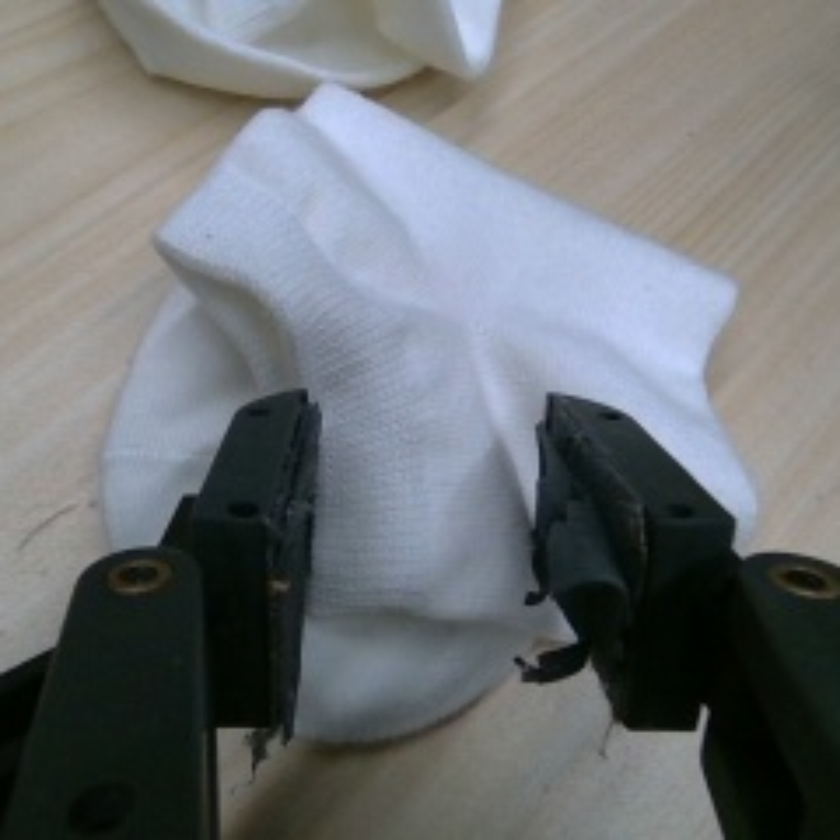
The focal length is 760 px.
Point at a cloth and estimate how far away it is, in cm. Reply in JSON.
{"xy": [257, 47], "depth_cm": 14.2}
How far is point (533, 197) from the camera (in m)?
0.121
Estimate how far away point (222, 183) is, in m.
0.097
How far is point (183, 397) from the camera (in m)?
0.102
